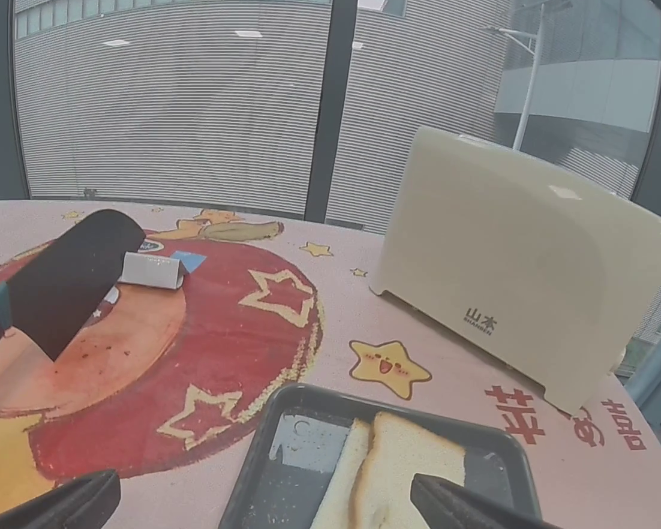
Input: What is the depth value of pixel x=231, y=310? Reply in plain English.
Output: Roughly 9.8 inches from the viewpoint.
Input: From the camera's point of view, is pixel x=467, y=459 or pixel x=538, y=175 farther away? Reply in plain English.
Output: The farther one is pixel x=538, y=175.
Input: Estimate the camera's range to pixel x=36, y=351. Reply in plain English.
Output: Pixel x=36, y=351 sits about 6.1 inches away.
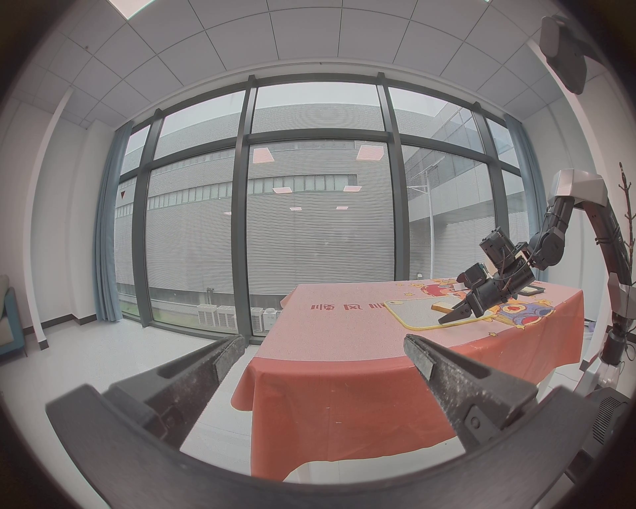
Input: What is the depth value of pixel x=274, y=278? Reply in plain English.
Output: Roughly 62.1 inches from the viewpoint.
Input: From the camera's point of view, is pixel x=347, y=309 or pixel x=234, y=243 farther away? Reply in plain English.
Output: The farther one is pixel x=234, y=243.
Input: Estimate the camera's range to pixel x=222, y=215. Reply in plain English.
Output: Pixel x=222, y=215 sits about 59.4 inches away.
